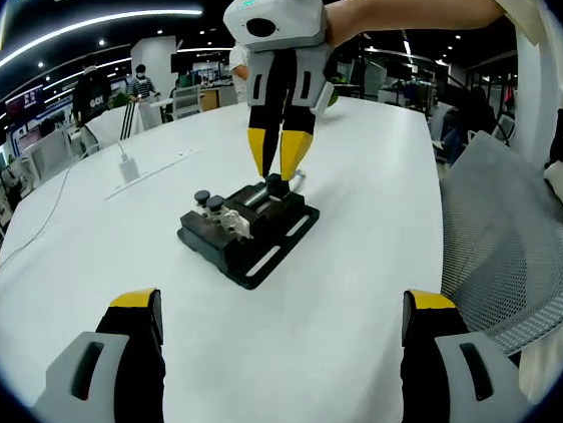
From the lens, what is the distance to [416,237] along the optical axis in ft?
0.81

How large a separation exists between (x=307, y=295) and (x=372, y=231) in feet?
0.43

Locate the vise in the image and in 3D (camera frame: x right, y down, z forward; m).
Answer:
(245, 231), at (-0.036, 0.020, 0.213)

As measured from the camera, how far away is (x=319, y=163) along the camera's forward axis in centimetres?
43.6

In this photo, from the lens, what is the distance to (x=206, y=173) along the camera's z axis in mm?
408

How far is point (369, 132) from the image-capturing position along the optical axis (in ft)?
2.17

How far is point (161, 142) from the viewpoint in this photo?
0.64 meters

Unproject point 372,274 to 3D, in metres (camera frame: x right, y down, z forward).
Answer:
(0.097, 0.068, 0.207)

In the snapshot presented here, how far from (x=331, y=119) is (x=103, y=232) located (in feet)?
2.80

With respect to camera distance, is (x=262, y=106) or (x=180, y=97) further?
(x=180, y=97)

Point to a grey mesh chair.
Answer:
(511, 261)

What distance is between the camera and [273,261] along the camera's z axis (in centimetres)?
22.2

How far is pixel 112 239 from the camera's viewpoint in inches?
9.73

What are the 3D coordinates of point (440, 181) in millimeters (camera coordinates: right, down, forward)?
(368, -64, 387)

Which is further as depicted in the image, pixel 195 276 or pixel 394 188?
pixel 394 188

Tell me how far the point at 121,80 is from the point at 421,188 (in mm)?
6007

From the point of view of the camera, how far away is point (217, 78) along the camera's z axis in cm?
498.8

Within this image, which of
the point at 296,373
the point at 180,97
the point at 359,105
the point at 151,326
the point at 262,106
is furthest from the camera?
the point at 180,97

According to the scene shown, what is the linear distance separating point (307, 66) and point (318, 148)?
370 millimetres
